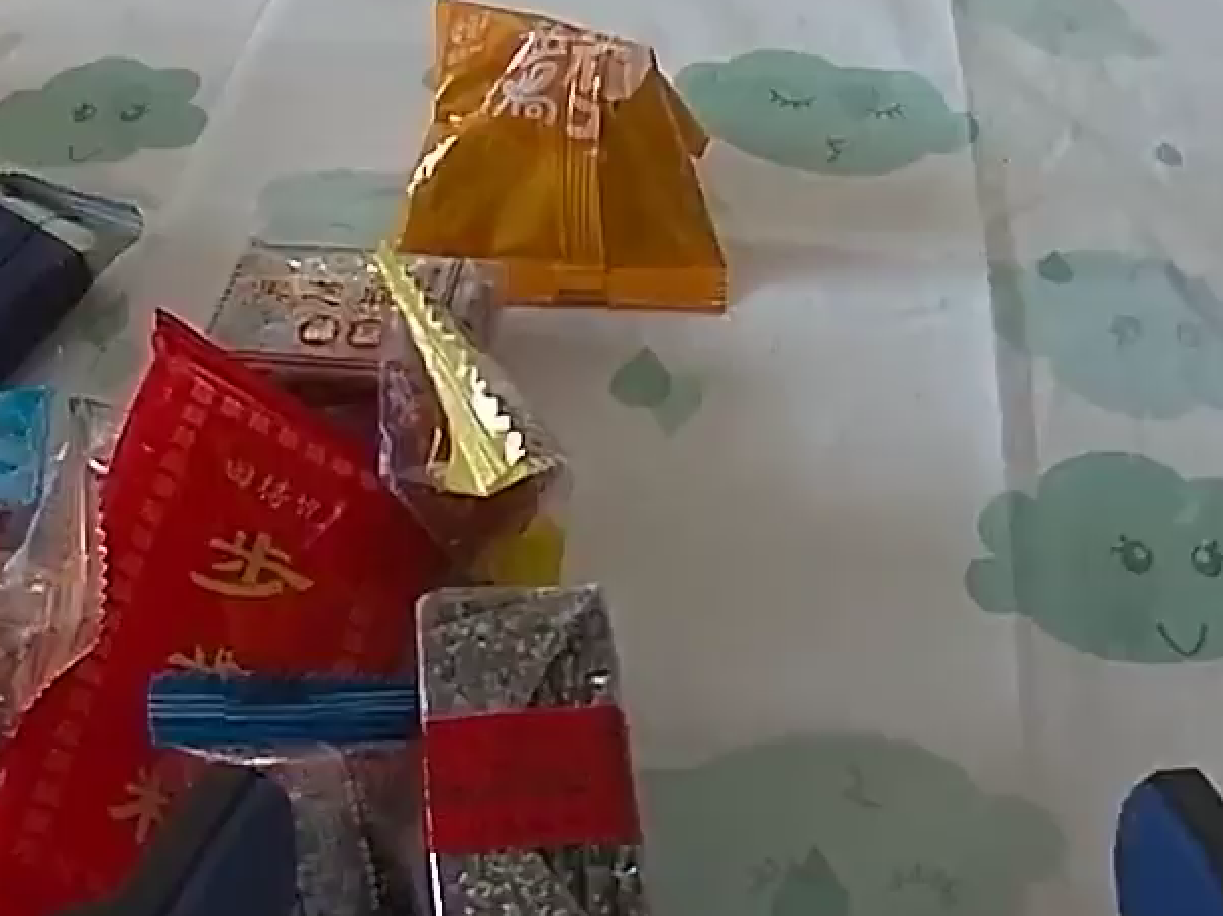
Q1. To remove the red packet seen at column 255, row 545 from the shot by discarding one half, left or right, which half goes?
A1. left

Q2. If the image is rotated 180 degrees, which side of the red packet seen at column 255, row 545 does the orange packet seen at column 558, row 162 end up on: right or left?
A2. left

